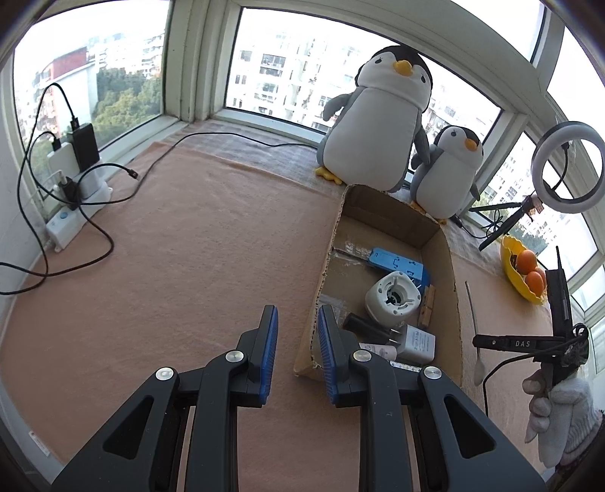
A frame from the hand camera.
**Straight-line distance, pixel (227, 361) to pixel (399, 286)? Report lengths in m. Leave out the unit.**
0.212

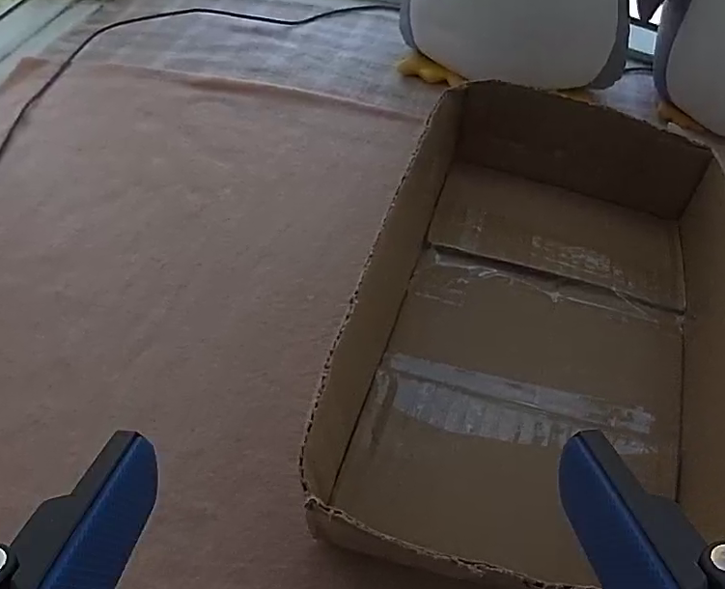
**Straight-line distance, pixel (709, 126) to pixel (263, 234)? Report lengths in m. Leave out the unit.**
0.359

